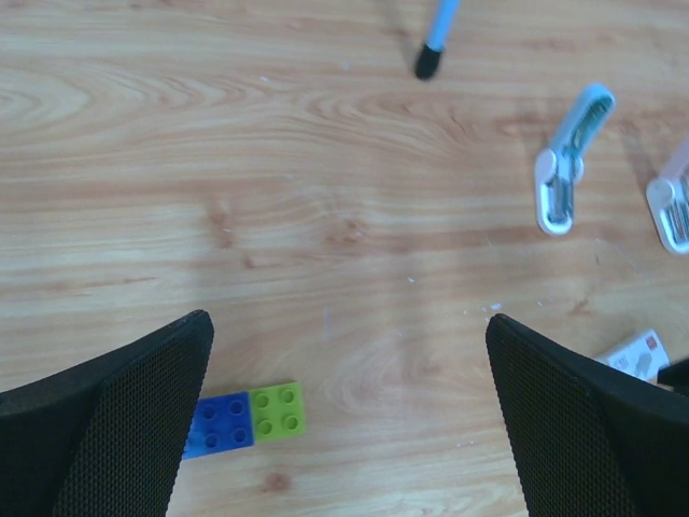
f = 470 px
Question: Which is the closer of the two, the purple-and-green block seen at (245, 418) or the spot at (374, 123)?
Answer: The purple-and-green block seen at (245, 418), it seems.

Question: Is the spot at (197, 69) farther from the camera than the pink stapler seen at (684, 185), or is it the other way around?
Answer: The farther one is the pink stapler seen at (684, 185).

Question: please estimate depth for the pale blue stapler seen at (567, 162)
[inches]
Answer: The camera is 14 inches from the pale blue stapler seen at (567, 162).

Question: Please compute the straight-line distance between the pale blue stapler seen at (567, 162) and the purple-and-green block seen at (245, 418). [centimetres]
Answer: Around 31 centimetres, point to point.

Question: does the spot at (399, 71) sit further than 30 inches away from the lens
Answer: nope

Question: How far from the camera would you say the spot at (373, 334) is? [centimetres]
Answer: Estimated at 32 centimetres.

